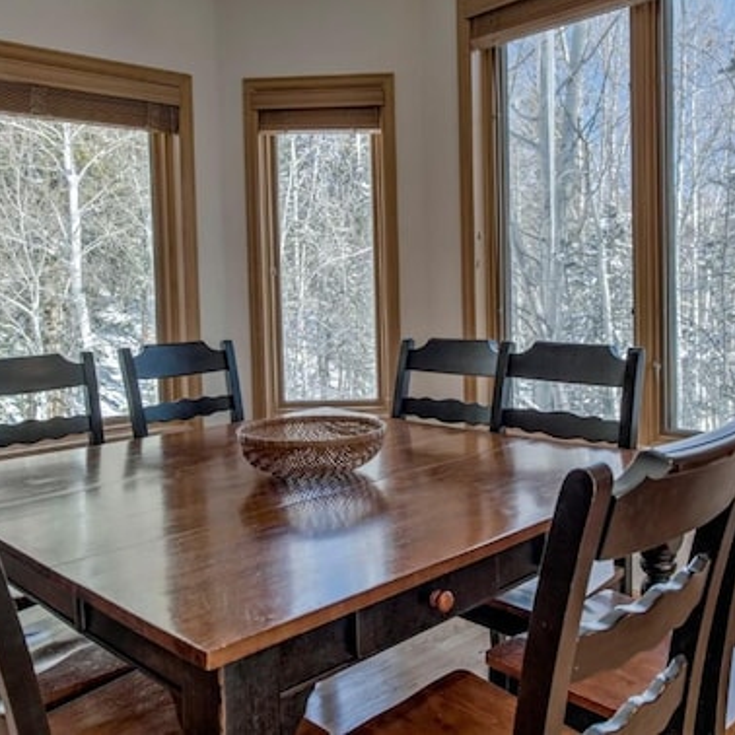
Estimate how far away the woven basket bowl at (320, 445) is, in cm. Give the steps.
Edge pixels: (238, 446), (383, 443)
True size: about 30.0 cm
Size in the image = sqrt((383 - 238)^2 + (446 - 443)^2) = 145 px
Focal length: about 760 px
Depth = focal length * true size / size in the image = 760 * 30.0 / 145 = 157.2 cm
